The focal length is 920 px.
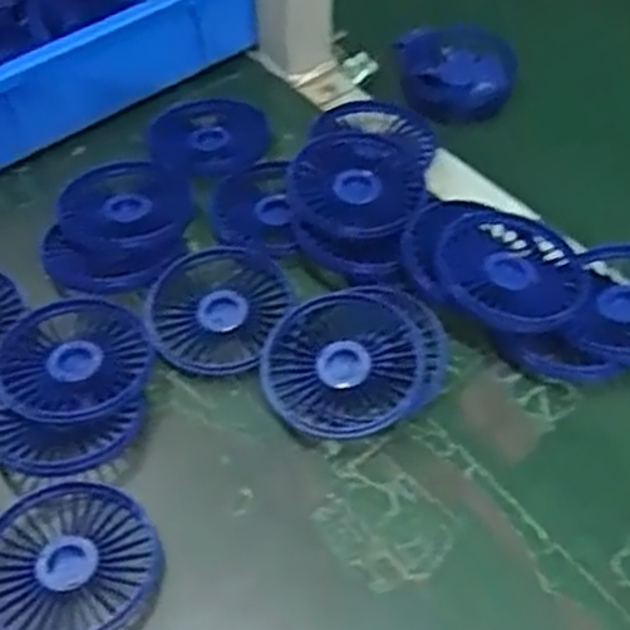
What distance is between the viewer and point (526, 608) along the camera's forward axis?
441 millimetres

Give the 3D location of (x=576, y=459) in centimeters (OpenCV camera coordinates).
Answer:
(13.8, 7.7, 48.6)

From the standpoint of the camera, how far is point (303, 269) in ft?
1.89

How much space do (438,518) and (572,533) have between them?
6.7 cm

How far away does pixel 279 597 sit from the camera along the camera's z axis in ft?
1.51

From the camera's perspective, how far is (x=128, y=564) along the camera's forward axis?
1.523 feet

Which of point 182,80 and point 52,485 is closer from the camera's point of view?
point 52,485

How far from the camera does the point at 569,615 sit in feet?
1.44

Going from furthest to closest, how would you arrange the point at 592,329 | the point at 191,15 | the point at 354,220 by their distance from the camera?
the point at 191,15, the point at 354,220, the point at 592,329

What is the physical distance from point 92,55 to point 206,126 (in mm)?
91

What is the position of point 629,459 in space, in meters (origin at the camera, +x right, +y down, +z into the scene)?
(0.166, 0.076, 0.485)

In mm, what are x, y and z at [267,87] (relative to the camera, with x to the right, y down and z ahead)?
(-36, -173, 692)

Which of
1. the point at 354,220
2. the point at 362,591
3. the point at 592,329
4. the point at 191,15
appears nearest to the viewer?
the point at 362,591

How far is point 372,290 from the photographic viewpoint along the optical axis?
1.775ft

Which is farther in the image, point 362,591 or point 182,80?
point 182,80

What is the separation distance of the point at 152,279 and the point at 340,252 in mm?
115

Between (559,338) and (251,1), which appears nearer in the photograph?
(559,338)

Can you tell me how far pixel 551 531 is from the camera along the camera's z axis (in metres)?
0.46

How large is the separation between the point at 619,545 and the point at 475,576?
74 millimetres

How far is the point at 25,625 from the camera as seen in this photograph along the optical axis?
0.44m

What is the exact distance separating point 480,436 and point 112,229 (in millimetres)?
263

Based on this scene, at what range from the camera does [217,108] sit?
0.67 m

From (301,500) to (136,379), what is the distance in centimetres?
11.4
